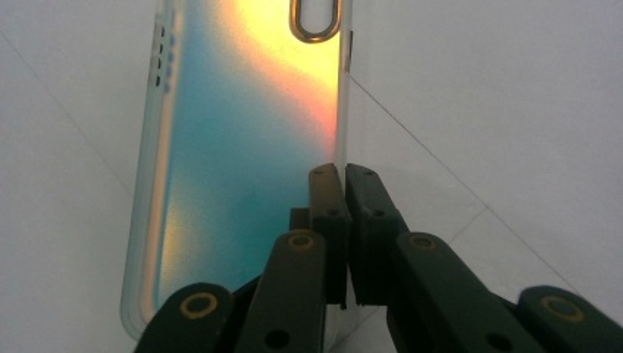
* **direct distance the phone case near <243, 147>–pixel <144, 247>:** 4.6 centimeters
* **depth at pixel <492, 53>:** 11.3 centimeters
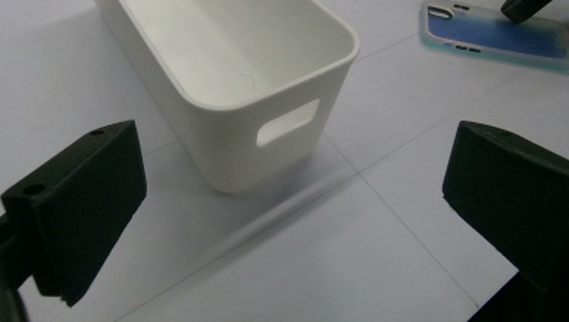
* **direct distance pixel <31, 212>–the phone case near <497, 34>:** 41.7 centimeters
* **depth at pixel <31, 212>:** 5.4 centimeters
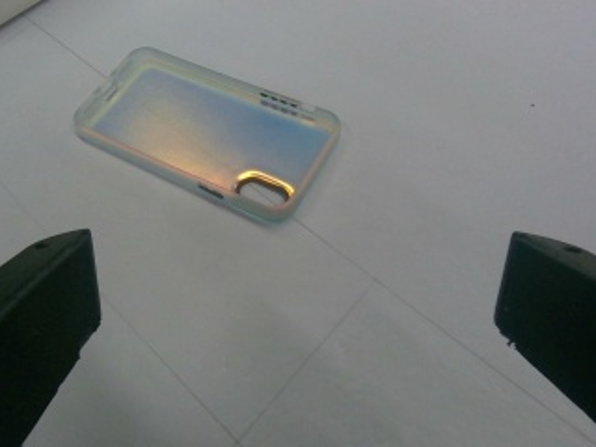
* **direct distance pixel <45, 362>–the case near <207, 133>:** 18.4 centimeters
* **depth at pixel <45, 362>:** 6.8 centimeters
